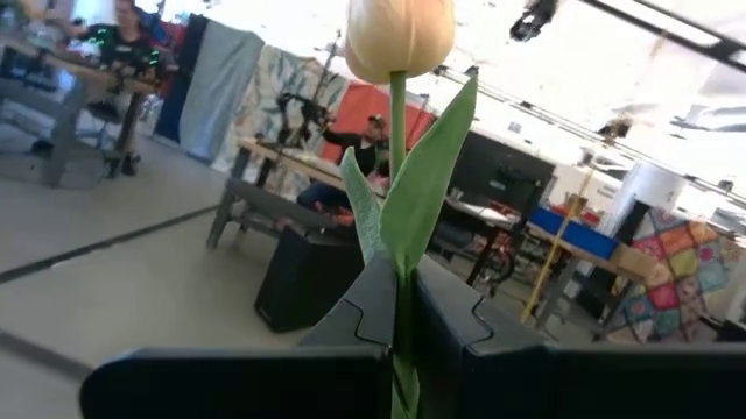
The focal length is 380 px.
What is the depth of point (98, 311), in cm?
168.9
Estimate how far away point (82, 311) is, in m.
1.647
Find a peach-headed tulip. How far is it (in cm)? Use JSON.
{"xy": [399, 36], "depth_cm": 10.7}
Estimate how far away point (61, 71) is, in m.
2.567
